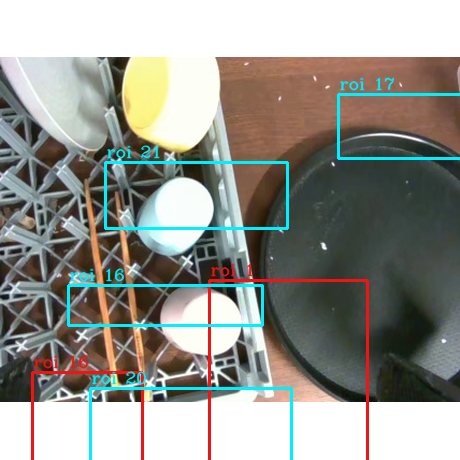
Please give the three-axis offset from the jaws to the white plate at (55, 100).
Left by 14.2 centimeters, up by 5.6 centimeters, forward by 27.5 centimeters
